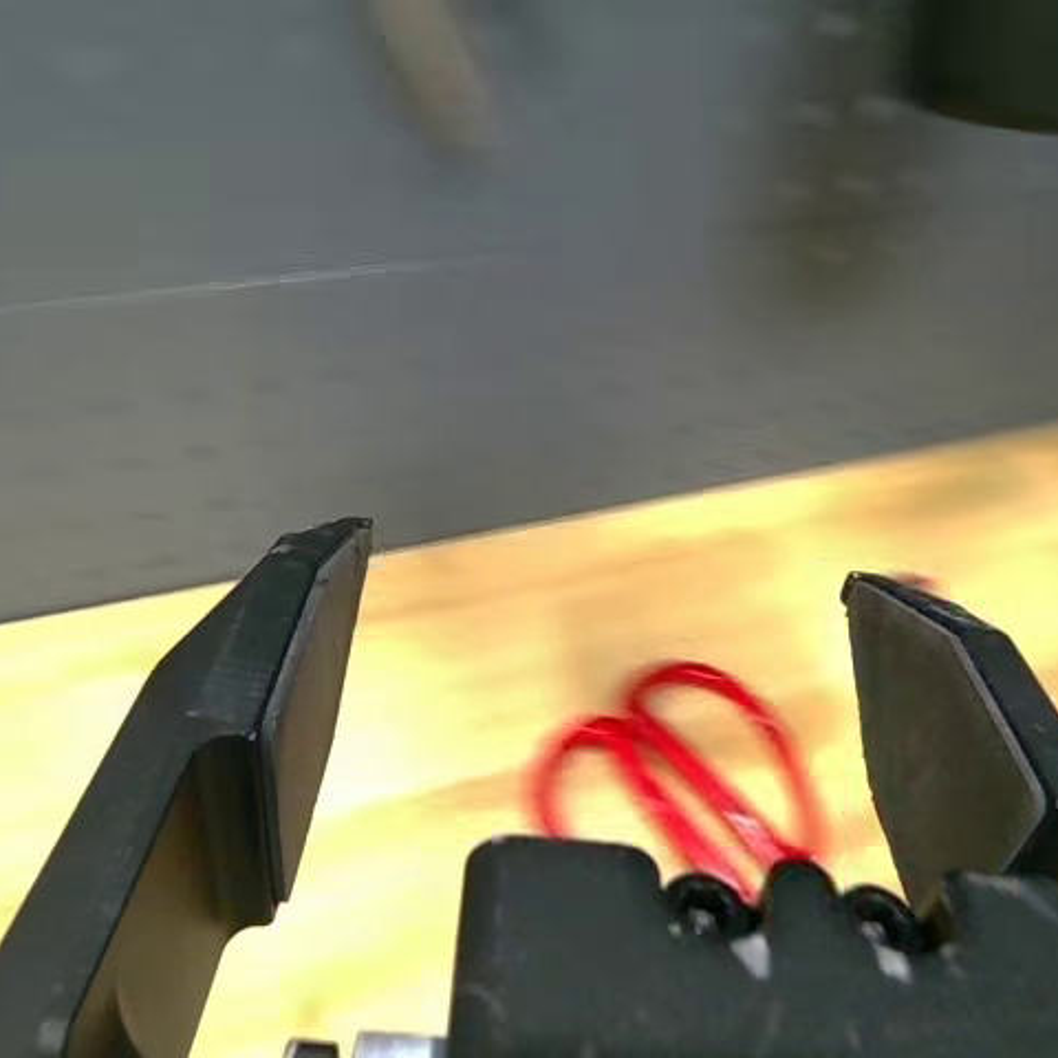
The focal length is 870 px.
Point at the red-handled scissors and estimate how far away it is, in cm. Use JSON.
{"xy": [633, 737], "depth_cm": 29.4}
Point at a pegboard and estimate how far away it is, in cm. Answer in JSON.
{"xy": [192, 307], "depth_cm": 24.0}
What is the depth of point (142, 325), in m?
0.239
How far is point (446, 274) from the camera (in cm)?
26.0
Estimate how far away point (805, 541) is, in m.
0.355
